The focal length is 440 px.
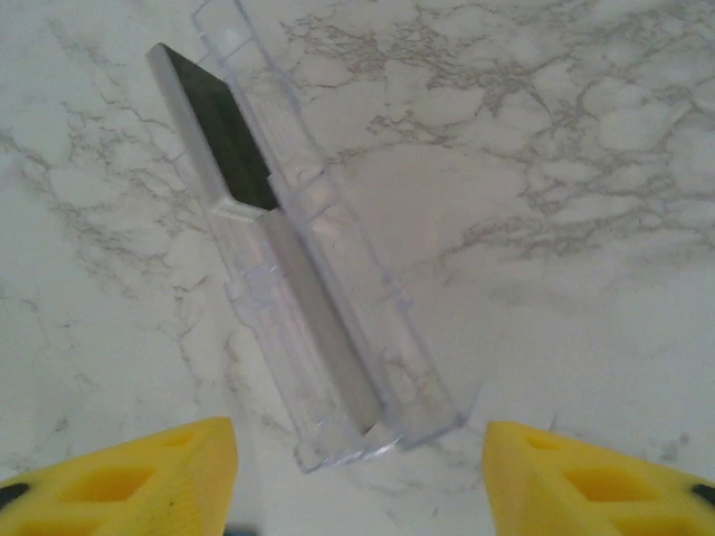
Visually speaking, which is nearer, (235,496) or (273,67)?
(235,496)

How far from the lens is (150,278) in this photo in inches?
11.98

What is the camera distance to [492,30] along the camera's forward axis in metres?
0.247

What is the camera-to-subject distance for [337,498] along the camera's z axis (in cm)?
24.5

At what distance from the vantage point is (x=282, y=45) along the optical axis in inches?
11.46

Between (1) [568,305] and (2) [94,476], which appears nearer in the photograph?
(2) [94,476]

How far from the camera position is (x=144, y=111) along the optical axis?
0.324 meters

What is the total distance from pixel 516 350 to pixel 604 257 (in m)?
0.063

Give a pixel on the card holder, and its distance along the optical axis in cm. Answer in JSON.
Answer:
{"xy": [325, 302], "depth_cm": 16.3}

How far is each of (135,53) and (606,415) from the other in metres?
0.393

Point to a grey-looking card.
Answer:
(317, 331)

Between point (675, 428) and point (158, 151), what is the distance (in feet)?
1.146

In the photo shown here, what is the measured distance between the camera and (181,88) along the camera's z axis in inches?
7.28

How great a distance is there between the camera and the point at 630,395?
0.206 meters

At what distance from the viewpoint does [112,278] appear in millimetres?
315

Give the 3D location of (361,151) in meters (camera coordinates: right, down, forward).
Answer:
(0.002, -0.072, 0.264)

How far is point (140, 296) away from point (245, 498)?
15.2 centimetres

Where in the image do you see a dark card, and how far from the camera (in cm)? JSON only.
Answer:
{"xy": [223, 134], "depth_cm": 19.1}

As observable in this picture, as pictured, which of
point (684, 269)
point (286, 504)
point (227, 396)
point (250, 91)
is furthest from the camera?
point (250, 91)

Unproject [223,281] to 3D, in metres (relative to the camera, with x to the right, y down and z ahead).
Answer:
(-0.086, 0.007, 0.285)
